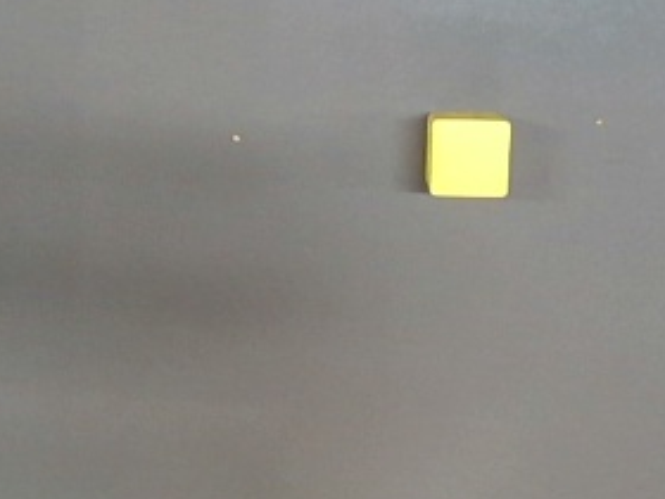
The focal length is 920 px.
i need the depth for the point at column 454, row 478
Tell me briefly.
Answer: 685 mm.
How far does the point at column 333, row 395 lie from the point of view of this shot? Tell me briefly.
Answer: Approximately 674 mm.
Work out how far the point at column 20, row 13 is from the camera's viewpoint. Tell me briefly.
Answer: It's about 619 mm away.
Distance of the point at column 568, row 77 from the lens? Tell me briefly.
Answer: Its depth is about 611 mm.
